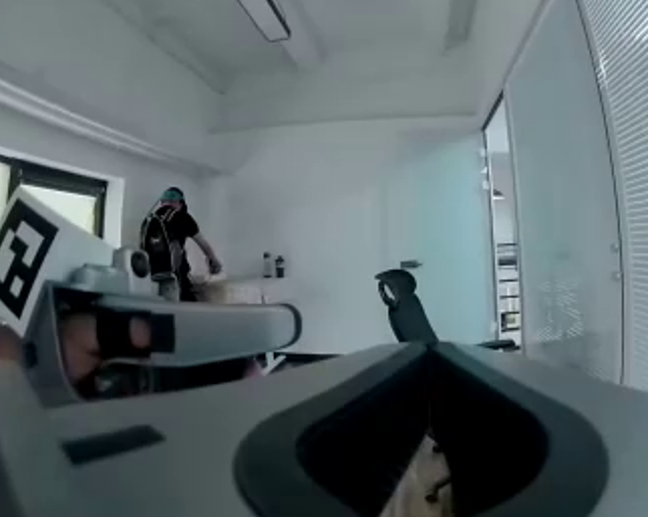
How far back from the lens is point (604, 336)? 0.79 m
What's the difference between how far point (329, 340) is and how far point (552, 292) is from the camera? 1.98 m
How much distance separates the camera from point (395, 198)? 2.94 m
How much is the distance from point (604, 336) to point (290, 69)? 3.88 m
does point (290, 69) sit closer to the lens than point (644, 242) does No
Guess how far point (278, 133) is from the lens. 3.36 m
